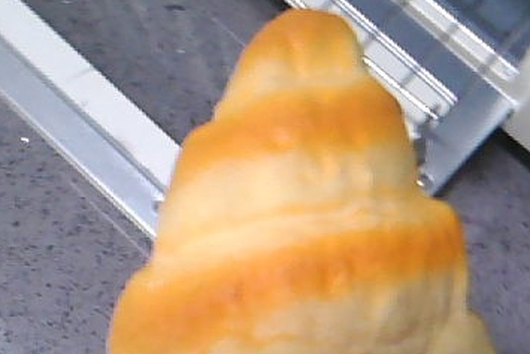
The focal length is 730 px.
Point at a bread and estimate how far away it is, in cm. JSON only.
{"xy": [296, 315], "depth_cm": 11.2}
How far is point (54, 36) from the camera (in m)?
0.347
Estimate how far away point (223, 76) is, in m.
0.383
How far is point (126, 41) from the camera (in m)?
0.384
